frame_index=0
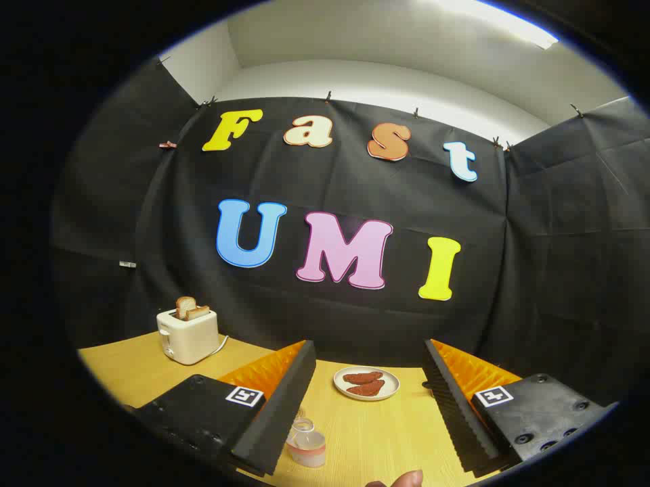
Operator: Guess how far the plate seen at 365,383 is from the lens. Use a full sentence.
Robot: The plate seen at 365,383 sits 522 mm from the camera.
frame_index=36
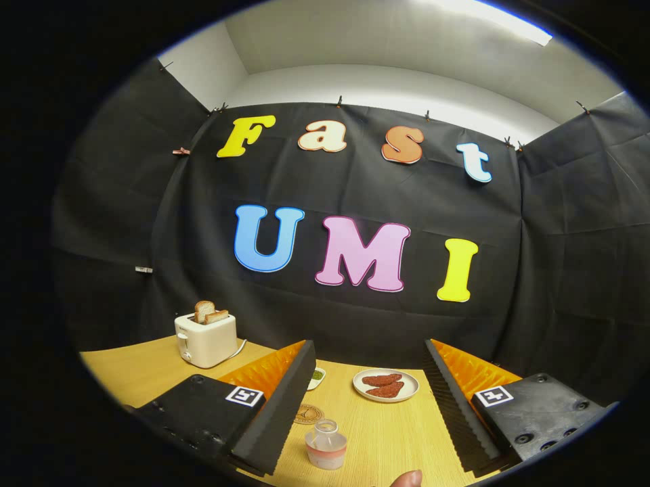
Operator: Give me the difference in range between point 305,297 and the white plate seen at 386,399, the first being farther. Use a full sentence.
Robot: The additional distance from the camera to point 305,297, beyond the white plate seen at 386,399, is 438 mm.
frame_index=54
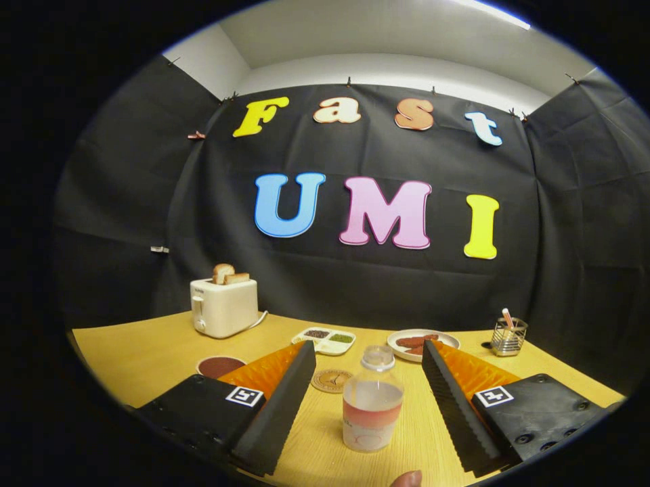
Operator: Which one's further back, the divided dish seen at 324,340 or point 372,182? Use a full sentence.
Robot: Of the divided dish seen at 324,340 and point 372,182, the camera is farther from point 372,182.
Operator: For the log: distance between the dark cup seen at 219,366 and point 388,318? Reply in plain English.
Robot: Straight-line distance, the dark cup seen at 219,366 to point 388,318: 654 mm.
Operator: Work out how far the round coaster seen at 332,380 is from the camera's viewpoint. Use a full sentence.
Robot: The camera depth at the round coaster seen at 332,380 is 320 mm.
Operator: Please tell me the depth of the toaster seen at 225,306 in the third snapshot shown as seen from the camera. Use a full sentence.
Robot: The estimated depth of the toaster seen at 225,306 in the third snapshot shown from the camera is 529 mm.
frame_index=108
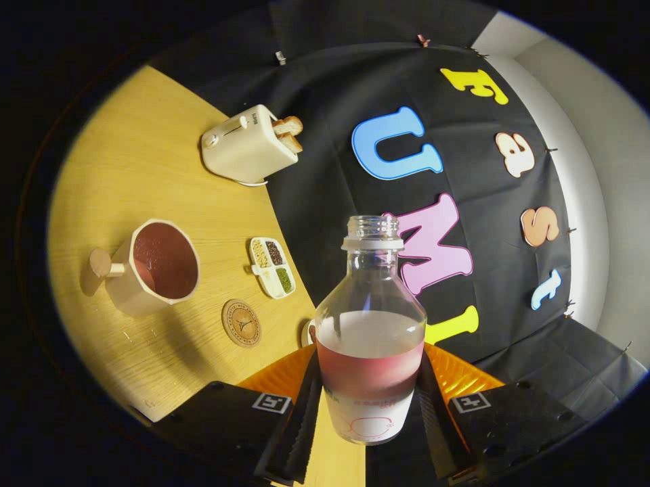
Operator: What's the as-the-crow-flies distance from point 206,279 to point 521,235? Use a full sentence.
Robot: The real-world distance between point 206,279 and point 521,235 is approximately 1071 mm.
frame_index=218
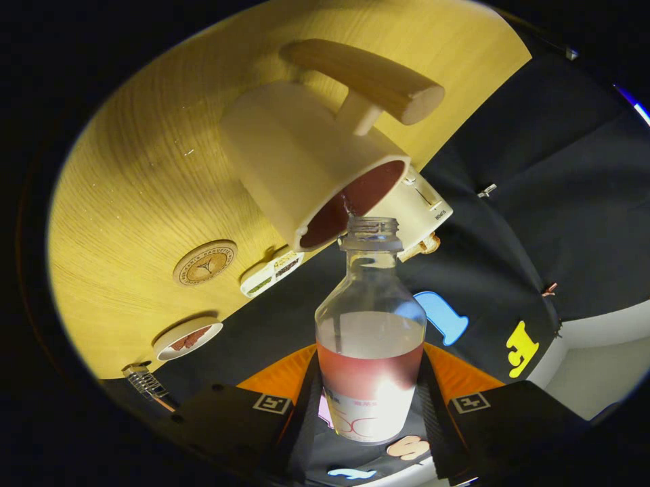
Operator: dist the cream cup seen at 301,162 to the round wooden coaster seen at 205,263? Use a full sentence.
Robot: The cream cup seen at 301,162 and the round wooden coaster seen at 205,263 are 203 mm apart.
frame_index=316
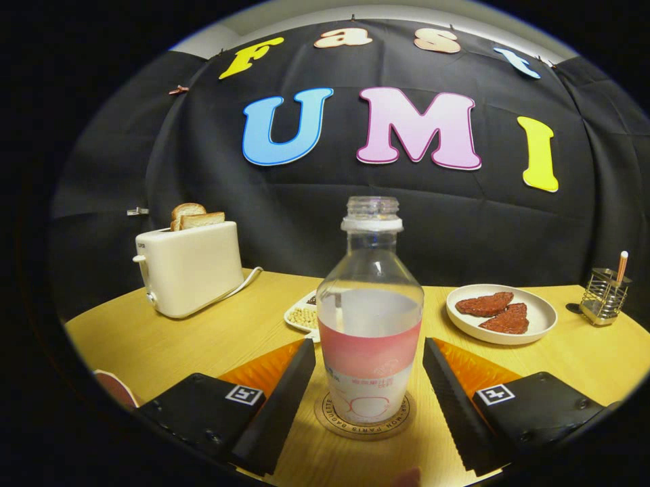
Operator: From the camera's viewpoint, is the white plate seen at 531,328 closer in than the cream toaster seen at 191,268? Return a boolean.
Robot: True
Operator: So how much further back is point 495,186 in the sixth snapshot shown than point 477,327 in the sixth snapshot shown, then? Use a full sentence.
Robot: Subtracting the depth of point 477,327 in the sixth snapshot shown from that of point 495,186 in the sixth snapshot shown gives 234 mm.
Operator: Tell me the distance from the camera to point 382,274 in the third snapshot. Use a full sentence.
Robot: The estimated depth of point 382,274 in the third snapshot from the camera is 773 mm.
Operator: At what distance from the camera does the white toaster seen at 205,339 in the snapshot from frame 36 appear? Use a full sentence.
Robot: The camera depth at the white toaster seen at 205,339 in the snapshot from frame 36 is 512 mm.
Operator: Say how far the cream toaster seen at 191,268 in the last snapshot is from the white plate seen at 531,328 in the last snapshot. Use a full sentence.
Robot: In the real scene, the cream toaster seen at 191,268 in the last snapshot and the white plate seen at 531,328 in the last snapshot are separated by 555 mm, point to point.
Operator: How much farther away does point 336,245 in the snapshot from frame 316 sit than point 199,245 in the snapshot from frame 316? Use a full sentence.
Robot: Compared with point 199,245 in the snapshot from frame 316, point 336,245 in the snapshot from frame 316 is farther from the lens by 237 mm.
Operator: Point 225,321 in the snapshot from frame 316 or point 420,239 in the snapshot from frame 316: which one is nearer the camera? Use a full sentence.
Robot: Checking point 225,321 in the snapshot from frame 316 against point 420,239 in the snapshot from frame 316, the one with less depth is point 225,321 in the snapshot from frame 316.
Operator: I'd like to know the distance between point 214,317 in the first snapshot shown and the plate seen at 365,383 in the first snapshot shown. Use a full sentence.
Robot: Measured in 3D, the distance from point 214,317 in the first snapshot shown to the plate seen at 365,383 in the first snapshot shown is 538 mm.
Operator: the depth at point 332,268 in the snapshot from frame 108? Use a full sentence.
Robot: Judging by eye, point 332,268 in the snapshot from frame 108 is 760 mm from the camera.
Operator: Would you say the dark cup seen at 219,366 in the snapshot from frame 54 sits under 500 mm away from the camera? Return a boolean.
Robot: True
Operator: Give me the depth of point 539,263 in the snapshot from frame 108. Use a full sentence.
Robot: The camera depth at point 539,263 in the snapshot from frame 108 is 660 mm.
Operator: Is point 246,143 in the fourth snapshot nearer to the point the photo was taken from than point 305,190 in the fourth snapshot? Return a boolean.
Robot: True
